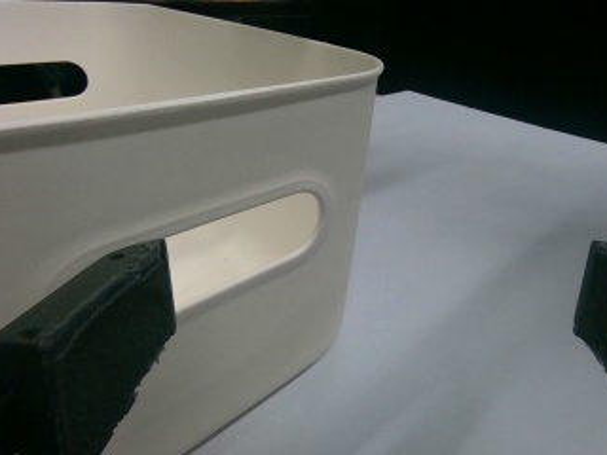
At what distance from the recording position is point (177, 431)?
6.20 inches

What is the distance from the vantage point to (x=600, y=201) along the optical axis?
1.258ft

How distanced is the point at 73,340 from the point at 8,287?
0.050 metres

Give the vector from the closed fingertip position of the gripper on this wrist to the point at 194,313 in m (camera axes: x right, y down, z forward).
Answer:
(-0.055, 0.022, 0.025)

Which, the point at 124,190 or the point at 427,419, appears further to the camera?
the point at 427,419

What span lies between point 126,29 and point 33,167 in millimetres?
254

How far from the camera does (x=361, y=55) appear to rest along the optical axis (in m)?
0.168

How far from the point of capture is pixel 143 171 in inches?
4.20

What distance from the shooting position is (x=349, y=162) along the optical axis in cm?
16.2

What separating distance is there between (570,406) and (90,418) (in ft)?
0.710

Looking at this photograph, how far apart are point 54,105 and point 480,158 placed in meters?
0.422

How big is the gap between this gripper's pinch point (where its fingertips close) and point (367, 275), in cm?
17.4

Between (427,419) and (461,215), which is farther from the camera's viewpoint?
(461,215)

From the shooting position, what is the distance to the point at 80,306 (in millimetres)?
64

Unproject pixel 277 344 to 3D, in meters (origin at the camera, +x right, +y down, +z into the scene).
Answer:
(-0.011, 0.051, 0.180)

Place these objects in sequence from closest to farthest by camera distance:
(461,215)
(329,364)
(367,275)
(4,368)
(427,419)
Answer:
1. (4,368)
2. (427,419)
3. (329,364)
4. (367,275)
5. (461,215)

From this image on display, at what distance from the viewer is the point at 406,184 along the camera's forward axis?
40.5 cm

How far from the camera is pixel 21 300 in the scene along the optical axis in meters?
0.100

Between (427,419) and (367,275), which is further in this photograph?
(367,275)

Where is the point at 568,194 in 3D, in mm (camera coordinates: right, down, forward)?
(270, -34, 395)

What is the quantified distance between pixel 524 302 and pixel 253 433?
18.7 cm

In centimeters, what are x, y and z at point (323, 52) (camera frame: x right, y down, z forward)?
(0.9, -7.8, 18.2)

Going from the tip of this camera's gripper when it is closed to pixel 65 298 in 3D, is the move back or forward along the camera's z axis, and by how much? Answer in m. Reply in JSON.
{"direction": "back", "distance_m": 0.045}

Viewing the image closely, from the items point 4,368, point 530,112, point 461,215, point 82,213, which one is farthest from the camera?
point 530,112

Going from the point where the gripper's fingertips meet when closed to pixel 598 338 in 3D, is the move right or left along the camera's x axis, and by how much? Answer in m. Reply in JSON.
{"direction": "right", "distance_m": 0.033}

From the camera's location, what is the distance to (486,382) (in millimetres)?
205

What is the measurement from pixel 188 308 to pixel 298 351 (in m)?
0.081
